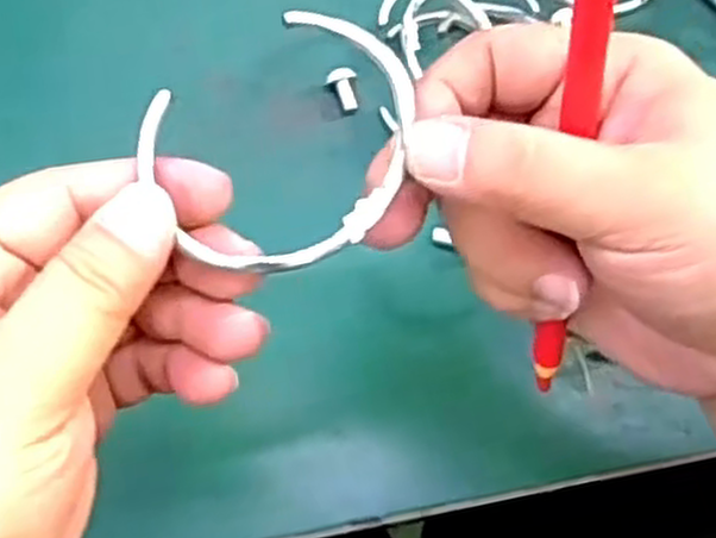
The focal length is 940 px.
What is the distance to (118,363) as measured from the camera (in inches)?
9.41

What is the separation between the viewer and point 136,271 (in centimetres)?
20.3

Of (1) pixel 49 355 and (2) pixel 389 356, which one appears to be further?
(2) pixel 389 356

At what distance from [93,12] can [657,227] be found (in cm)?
27.5

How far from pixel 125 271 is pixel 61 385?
0.027 meters

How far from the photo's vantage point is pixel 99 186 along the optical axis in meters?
0.212

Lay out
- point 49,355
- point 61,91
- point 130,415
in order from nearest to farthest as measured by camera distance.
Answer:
1. point 49,355
2. point 61,91
3. point 130,415

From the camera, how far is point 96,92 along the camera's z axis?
14.80 inches

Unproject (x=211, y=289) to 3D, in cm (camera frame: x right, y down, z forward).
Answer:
(-3.6, 0.5, 22.8)

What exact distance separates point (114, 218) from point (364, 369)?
0.853 feet

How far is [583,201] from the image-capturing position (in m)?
0.207

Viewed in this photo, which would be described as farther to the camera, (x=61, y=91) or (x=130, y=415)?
(x=130, y=415)

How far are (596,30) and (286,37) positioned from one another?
0.662 ft

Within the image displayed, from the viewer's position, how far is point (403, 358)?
45.1 centimetres

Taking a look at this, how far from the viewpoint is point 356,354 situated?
0.452 metres

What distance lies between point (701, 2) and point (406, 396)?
0.221 m

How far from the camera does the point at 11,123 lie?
36.8 cm

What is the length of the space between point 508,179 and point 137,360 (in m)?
0.104

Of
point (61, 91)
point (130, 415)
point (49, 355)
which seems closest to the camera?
point (49, 355)

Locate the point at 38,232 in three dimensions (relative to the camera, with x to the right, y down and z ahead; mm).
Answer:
(-72, -8, 206)

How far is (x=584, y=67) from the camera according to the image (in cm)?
21.4

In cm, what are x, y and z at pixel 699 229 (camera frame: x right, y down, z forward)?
(7.3, -0.9, 20.7)
